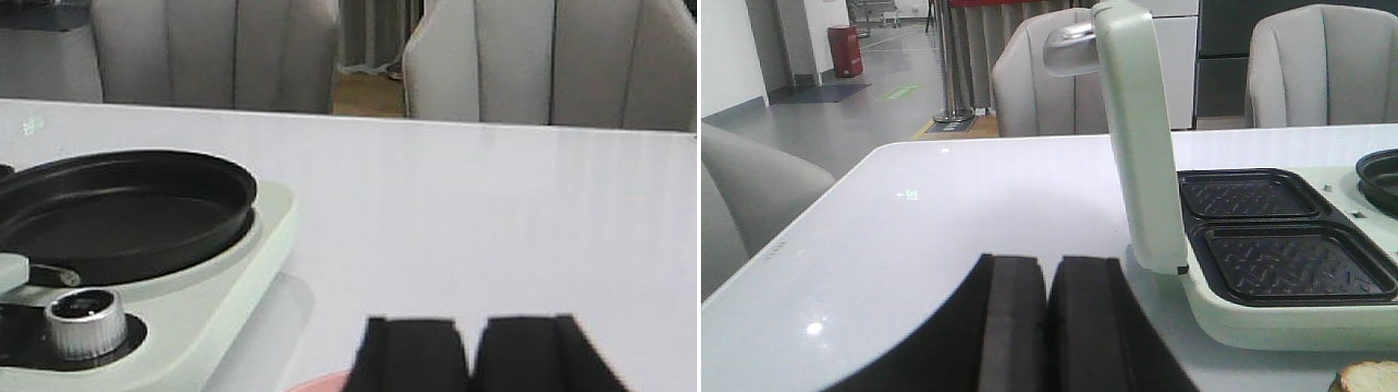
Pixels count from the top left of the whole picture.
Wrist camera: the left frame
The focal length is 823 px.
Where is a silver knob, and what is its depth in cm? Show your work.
Position in the image: (89, 318)
Endpoints: (76, 291), (97, 359)
Apparent size = √((97 - 76)² + (359 - 291)²) = 71 px
Real size ≈ 3.4 cm
Depth = focal length · real size / apparent size = 823 · 3.4 / 71 = 39.4 cm
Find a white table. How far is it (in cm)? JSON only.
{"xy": [627, 258], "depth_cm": 61.5}
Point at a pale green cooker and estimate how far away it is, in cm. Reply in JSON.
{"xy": [143, 357], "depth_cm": 37.5}
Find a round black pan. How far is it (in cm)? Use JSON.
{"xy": [106, 213], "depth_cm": 53.3}
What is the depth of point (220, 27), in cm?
166.9
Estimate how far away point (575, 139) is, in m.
0.875
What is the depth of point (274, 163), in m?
0.782
